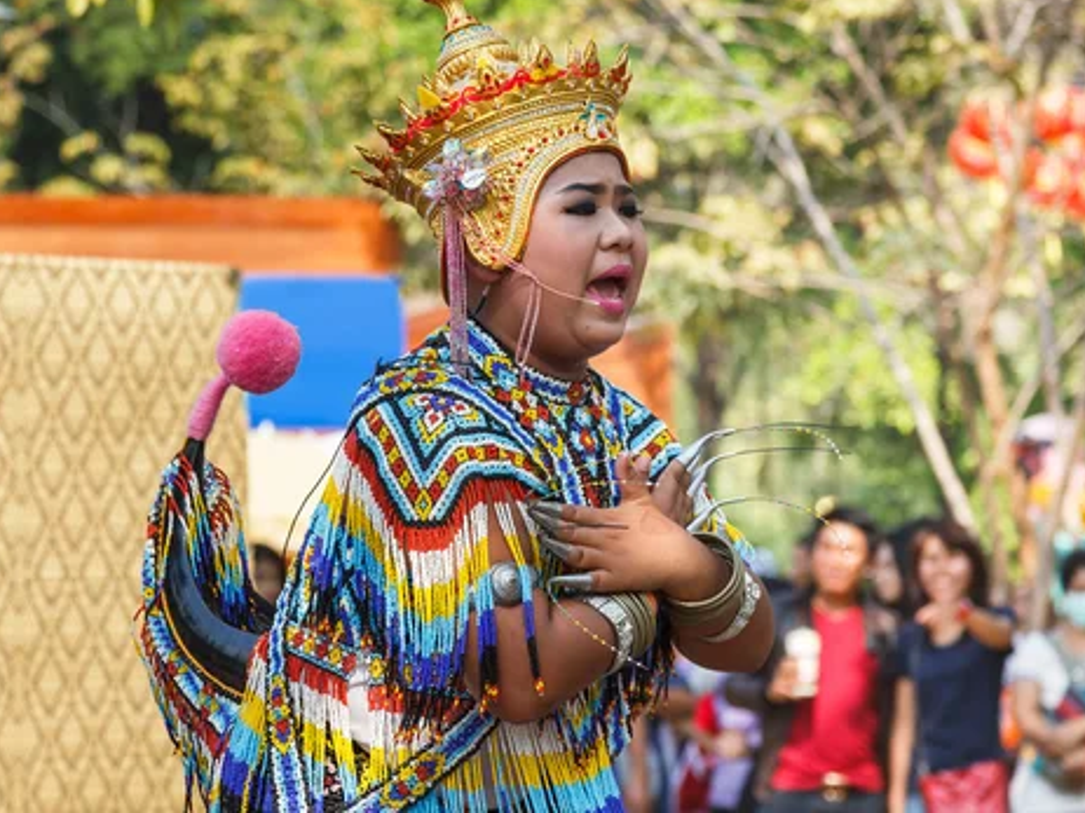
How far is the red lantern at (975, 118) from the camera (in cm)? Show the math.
Opposite edges: (981, 99), (981, 140)
True size ≈ 21.9 cm
Size in the image = 140 − 99 = 41 px
Focal length ≈ 2430 px
Distance = focal length × true size / size in the image = 2430 × 21.9 / 41 = 1298.0 cm
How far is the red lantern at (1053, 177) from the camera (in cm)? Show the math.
Opposite edges: (1050, 152), (1050, 208)
True size ≈ 31.4 cm
Size in the image = 208 − 152 = 56 px
Distance = focal length × true size / size in the image = 2430 × 31.4 / 56 = 1362.5 cm
